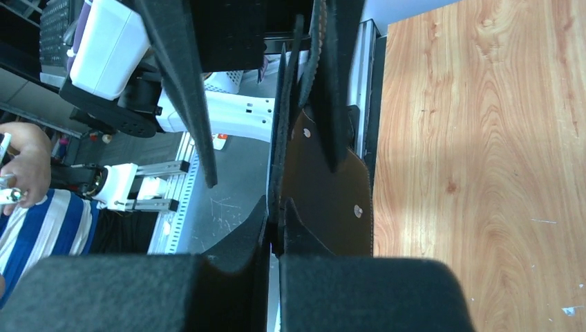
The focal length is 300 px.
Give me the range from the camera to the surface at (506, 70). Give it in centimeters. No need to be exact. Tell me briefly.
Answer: Somewhere near 43 cm.
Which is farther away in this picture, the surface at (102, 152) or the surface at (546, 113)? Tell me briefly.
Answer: That's the surface at (102, 152).
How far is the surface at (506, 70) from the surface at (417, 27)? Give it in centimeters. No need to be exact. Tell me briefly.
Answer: They're about 19 cm apart.
